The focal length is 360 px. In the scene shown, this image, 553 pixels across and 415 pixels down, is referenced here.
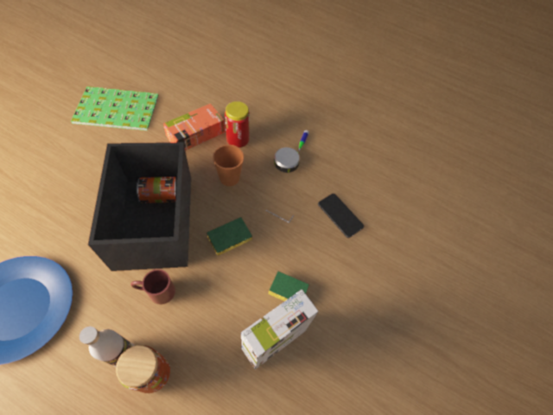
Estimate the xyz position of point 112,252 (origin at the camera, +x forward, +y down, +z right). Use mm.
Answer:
(877, 109, -394)

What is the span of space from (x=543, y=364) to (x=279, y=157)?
0.930 m

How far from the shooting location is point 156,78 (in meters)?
1.362

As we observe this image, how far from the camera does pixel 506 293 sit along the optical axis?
102.8cm

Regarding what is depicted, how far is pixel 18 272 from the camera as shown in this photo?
948 millimetres

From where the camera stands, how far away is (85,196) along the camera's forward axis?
1085 millimetres

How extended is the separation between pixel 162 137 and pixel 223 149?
264 mm

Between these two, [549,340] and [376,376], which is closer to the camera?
[376,376]

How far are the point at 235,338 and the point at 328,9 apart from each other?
1.519 meters

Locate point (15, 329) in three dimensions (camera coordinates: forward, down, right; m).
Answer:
(0.883, 0.294, -0.628)

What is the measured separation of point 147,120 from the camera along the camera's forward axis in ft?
4.073

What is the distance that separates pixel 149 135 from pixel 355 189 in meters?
0.709

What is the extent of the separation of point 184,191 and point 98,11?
107.9 cm

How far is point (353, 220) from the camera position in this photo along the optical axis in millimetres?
1103

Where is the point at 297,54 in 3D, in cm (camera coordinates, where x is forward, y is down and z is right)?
(150.1, -63.9, 8.9)

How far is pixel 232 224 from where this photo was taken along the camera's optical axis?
1.048m

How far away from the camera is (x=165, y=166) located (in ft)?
3.514

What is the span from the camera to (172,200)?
1.054 m

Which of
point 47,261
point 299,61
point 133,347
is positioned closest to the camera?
point 133,347

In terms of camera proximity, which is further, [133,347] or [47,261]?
[47,261]

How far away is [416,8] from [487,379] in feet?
5.424

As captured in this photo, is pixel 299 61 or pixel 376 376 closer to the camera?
pixel 376 376

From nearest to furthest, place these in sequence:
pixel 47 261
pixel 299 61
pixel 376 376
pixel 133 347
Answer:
pixel 133 347
pixel 376 376
pixel 47 261
pixel 299 61
